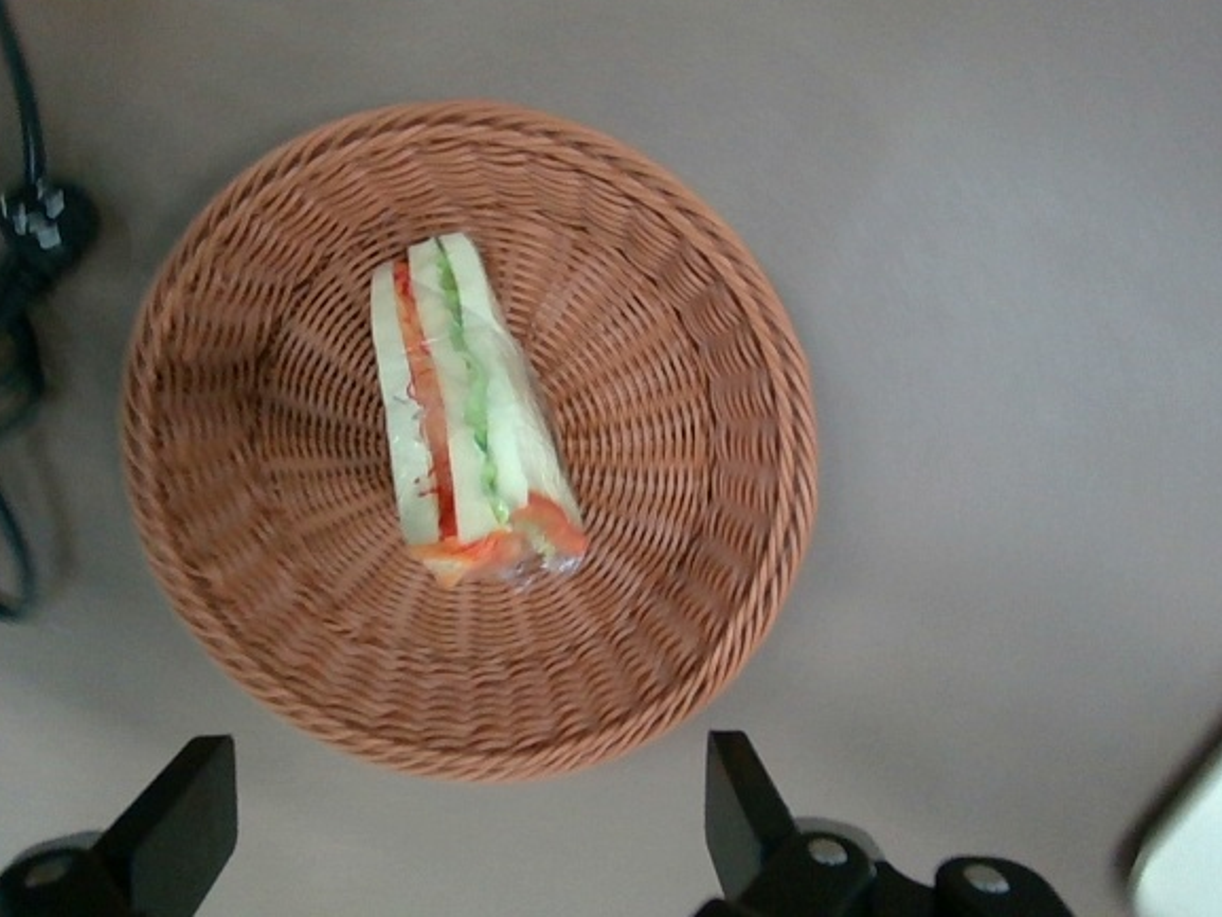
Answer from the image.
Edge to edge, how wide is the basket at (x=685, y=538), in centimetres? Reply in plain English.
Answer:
About 29.2 centimeters.
